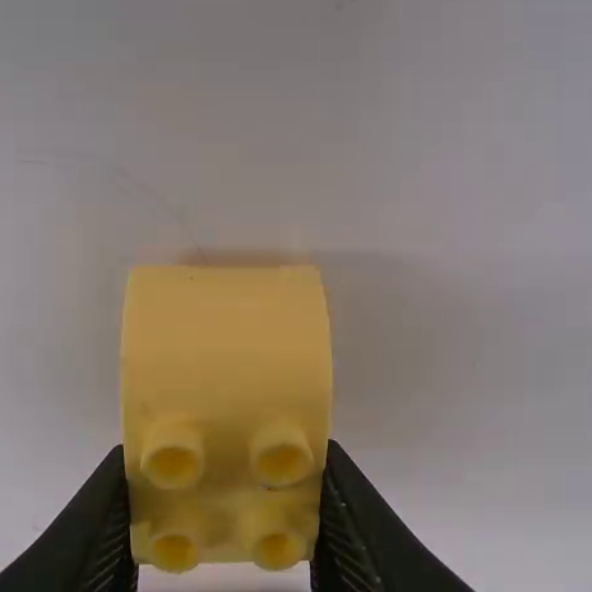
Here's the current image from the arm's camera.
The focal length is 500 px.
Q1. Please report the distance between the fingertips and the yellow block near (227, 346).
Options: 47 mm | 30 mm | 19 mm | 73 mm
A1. 30 mm

